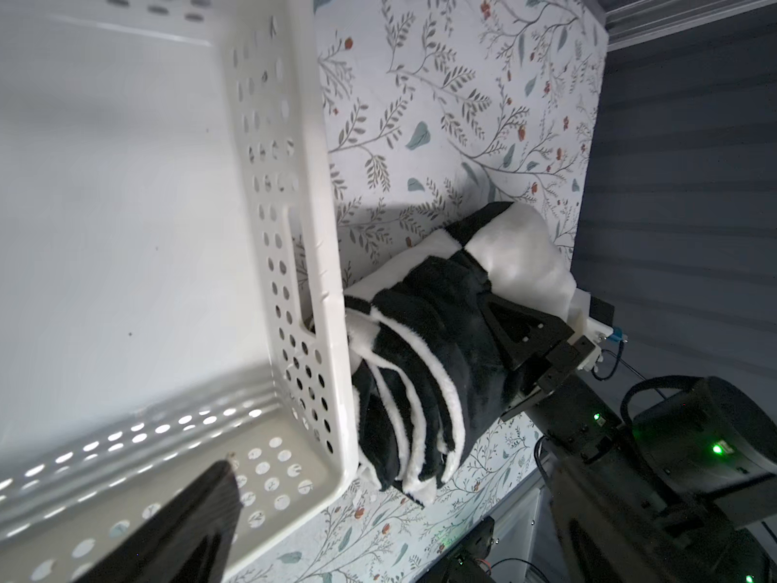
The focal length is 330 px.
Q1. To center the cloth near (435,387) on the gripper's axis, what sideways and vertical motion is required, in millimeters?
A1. Move the gripper 33mm to the right and 78mm down.

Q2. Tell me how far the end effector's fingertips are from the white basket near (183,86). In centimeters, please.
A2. approx 20.6cm

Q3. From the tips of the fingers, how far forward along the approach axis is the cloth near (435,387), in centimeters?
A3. Approx. 12.0cm.

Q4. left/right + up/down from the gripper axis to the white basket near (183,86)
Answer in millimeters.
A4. It's 112mm to the left and 101mm up.

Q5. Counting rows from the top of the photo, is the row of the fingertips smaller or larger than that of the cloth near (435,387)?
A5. The row number is larger for the fingertips.

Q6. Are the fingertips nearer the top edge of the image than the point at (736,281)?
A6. No.

